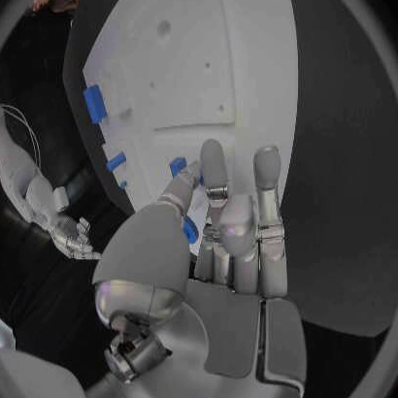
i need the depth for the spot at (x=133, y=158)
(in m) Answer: 0.223
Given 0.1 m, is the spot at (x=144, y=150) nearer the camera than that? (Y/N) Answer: N.
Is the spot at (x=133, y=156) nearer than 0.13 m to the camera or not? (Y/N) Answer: N.
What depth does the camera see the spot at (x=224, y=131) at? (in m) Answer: 0.123
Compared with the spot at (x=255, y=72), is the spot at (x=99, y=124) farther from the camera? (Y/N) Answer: Y.
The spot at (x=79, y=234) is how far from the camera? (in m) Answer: 0.270
